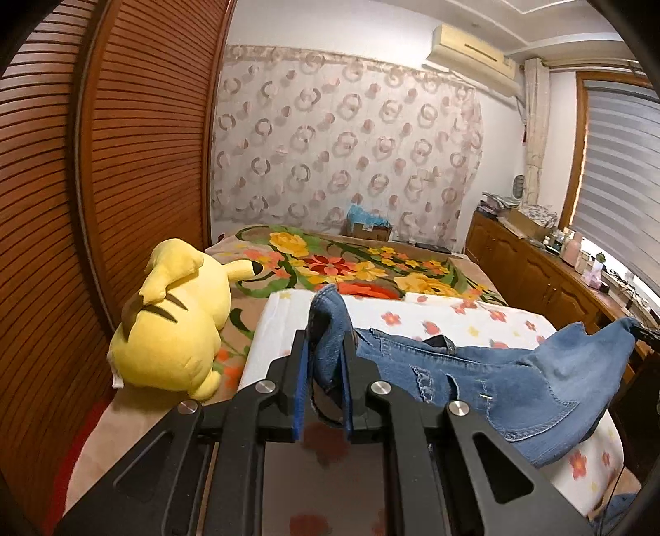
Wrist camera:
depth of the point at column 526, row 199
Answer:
about 149.2 cm
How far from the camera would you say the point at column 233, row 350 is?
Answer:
about 54.7 cm
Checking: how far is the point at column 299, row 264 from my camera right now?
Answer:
about 107.2 cm
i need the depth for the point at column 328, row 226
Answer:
about 201.4 cm
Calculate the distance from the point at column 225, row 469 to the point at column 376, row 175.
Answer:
about 200.1 cm
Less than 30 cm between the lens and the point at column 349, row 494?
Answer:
yes
